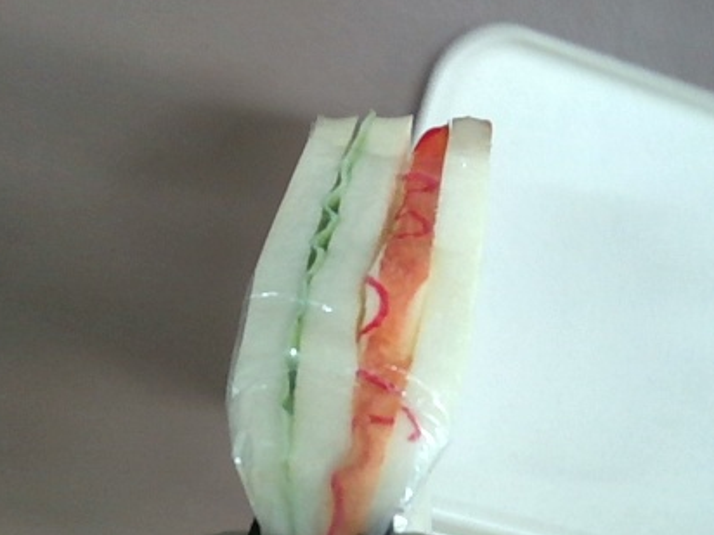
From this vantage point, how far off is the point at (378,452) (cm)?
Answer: Along the camera's viewing axis, the point at (378,452) is 12.8 centimeters out.
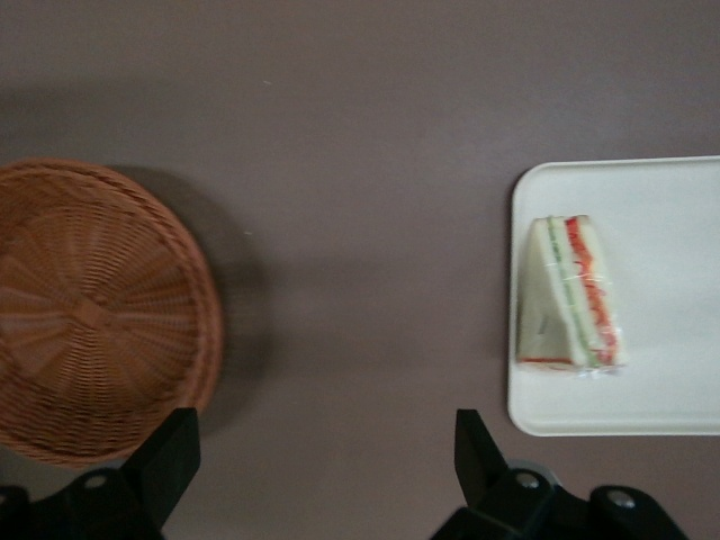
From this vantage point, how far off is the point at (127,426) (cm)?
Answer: Along the camera's viewing axis, the point at (127,426) is 43.6 centimeters out.
